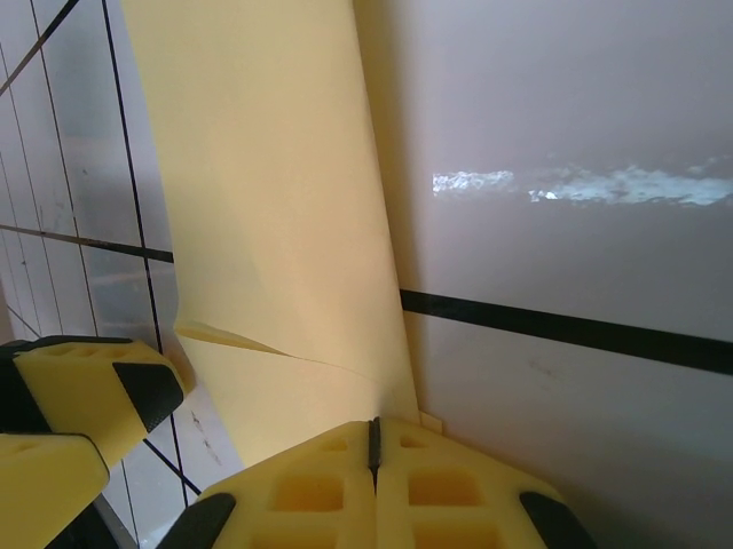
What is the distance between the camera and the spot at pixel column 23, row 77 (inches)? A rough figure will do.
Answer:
10
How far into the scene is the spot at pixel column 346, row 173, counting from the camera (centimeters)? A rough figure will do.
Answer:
9
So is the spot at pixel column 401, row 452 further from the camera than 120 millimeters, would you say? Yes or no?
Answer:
No
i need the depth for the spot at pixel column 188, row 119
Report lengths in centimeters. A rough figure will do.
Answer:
13
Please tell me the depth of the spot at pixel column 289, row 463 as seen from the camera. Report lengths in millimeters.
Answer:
72
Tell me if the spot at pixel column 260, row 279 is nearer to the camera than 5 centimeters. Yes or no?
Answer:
No
